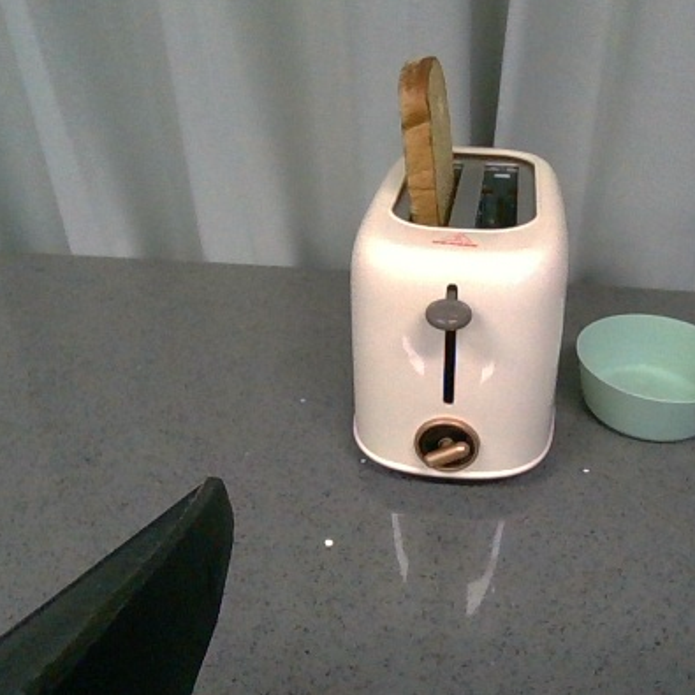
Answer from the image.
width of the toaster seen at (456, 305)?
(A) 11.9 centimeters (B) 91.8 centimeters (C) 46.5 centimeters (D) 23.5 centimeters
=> A
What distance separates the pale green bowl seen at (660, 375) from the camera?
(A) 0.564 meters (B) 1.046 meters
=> A
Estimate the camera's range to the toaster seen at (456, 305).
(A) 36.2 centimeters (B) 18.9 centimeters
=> A
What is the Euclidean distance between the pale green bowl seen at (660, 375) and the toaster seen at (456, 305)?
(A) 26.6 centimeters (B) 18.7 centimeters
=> A
